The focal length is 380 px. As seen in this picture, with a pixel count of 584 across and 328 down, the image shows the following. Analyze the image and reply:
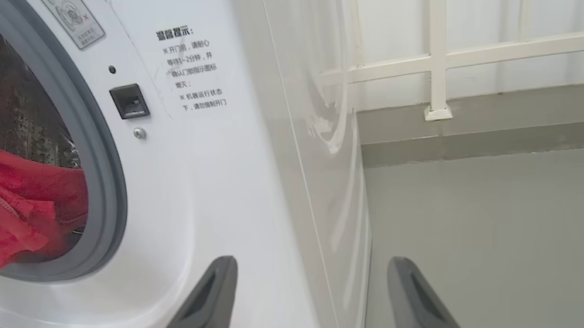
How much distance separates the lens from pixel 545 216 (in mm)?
708

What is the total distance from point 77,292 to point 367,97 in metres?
0.88

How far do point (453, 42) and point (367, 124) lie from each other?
28.7 centimetres

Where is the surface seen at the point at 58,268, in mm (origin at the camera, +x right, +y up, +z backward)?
(-233, -104, -370)

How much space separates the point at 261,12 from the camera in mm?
234

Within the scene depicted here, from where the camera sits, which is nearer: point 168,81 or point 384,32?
point 168,81

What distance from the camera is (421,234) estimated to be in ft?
2.43

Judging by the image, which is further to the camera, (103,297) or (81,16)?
(103,297)

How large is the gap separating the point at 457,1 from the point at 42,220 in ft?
3.13

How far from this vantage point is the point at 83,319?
0.40 meters

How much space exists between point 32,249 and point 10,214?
3.6 cm

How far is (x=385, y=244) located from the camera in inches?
29.03

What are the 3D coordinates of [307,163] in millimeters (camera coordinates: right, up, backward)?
(12, -1, -308)

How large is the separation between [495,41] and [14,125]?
1.01 meters

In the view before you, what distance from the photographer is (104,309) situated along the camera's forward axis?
38.9 centimetres

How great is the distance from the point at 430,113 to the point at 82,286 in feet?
2.91

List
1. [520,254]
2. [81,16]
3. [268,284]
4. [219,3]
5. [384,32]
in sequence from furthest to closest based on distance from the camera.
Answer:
1. [384,32]
2. [520,254]
3. [268,284]
4. [81,16]
5. [219,3]

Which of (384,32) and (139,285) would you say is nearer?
(139,285)

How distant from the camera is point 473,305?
56.4 cm

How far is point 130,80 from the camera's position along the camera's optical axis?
0.25m

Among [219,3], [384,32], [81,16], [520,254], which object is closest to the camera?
[219,3]

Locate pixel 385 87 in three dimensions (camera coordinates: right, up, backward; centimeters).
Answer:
(25.3, 20.5, -105.8)

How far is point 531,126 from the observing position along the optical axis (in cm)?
89.3
